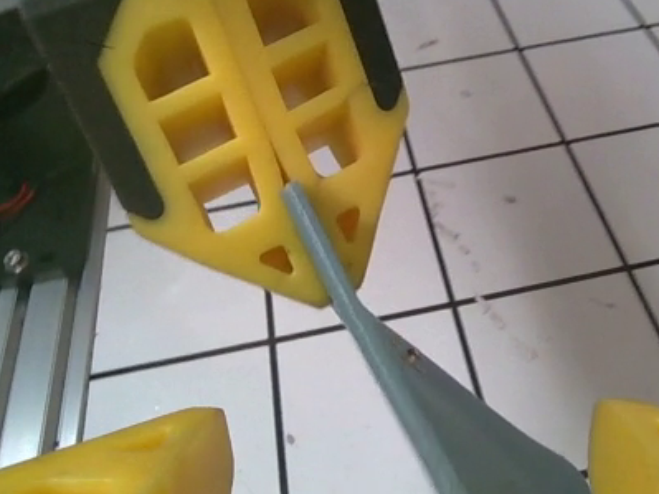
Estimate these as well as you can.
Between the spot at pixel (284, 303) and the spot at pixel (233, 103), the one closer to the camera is the spot at pixel (233, 103).
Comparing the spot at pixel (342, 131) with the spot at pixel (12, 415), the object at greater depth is the spot at pixel (12, 415).
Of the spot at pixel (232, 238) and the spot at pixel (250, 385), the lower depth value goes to the spot at pixel (232, 238).
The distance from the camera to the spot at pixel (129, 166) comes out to 0.103 m.
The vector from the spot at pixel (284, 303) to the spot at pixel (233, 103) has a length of 0.274 m.
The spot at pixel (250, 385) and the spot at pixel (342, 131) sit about 0.252 m from each other.
